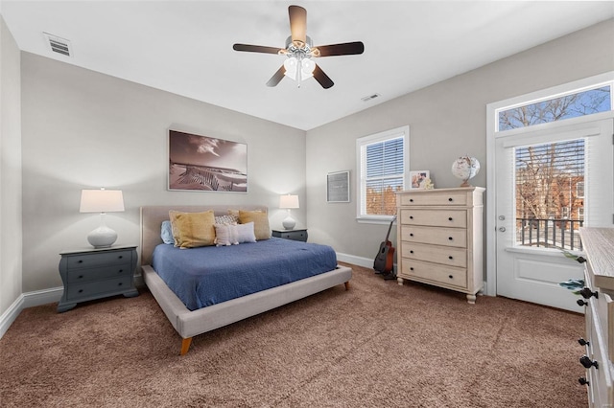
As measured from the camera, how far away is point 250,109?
4.20 metres

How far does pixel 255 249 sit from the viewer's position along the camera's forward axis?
9.40 feet

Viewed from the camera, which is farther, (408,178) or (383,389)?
(408,178)

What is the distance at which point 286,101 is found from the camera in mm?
3881

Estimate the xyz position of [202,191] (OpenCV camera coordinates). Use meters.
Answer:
(-1.68, -0.21, 3.89)

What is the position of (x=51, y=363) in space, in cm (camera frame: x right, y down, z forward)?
(-180, 113, 170)

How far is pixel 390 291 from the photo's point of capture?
9.98ft

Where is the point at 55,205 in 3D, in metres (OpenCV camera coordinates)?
(-2.91, 0.02, 2.79)

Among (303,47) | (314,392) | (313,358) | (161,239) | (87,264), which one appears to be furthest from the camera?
(161,239)

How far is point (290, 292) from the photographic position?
2.43 metres

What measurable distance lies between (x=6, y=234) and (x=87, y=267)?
69 centimetres

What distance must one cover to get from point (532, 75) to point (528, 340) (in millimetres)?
2657

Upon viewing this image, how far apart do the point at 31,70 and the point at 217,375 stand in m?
3.76

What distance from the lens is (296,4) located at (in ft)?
6.75

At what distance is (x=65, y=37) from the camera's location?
96.5 inches

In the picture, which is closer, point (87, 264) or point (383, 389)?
point (383, 389)

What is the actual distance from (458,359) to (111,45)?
4.30 meters

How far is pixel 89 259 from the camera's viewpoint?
2.62 m

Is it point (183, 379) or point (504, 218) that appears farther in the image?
point (504, 218)

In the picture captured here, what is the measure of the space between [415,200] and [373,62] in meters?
1.77

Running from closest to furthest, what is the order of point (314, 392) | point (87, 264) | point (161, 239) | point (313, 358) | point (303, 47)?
point (314, 392) → point (313, 358) → point (303, 47) → point (87, 264) → point (161, 239)

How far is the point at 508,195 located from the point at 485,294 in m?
1.20

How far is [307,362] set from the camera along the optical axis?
1707 mm
